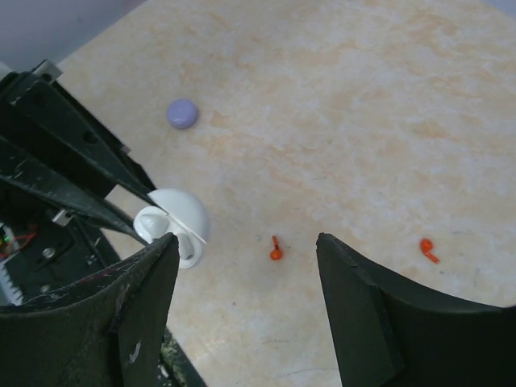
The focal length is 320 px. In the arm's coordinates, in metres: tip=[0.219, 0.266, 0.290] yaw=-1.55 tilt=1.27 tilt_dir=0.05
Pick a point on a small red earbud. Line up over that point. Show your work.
Small red earbud: at (276, 251)
Spot straight below the gripper: (274, 294)
Offset right in the image ≈ 0.003 m
Offset up in the image ≈ 0.052 m
Image right, in the arm's axes = (cos(yaw), sin(yaw)) = (cos(-1.55), sin(-1.55)) = (0.021, -1.000)
Image up, in the arm's axes = (-sin(yaw), cos(yaw)) = (1.000, 0.021)
Move = offset right × image right + offset up × image up = 0.003 × (0.021, -1.000) + 0.052 × (1.000, 0.021) = (0.052, -0.002) m
Target = tip + move = (0.219, 0.266) + (0.052, -0.002) = (0.271, 0.264) m
Length of the move = √(0.052² + (-0.002)²) = 0.052 m
Lined up to begin with (within 0.02 m)? 0.052 ≥ 0.02, so no
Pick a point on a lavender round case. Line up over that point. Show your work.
Lavender round case: at (183, 113)
Spot straight below the gripper: (274, 294)
Offset right in the image ≈ -0.135 m
Offset up in the image ≈ 0.268 m
Image right, in the arm's axes = (cos(yaw), sin(yaw)) = (cos(-1.55), sin(-1.55)) = (0.021, -1.000)
Image up, in the arm's axes = (-sin(yaw), cos(yaw)) = (1.000, 0.021)
Move = offset right × image right + offset up × image up = -0.135 × (0.021, -1.000) + 0.268 × (1.000, 0.021) = (0.265, 0.141) m
Target = tip + move = (0.219, 0.266) + (0.265, 0.141) = (0.484, 0.407) m
Length of the move = √(0.265² + 0.141²) = 0.300 m
Lined up to begin with (within 0.02 m)? 0.300 ≥ 0.02, so no
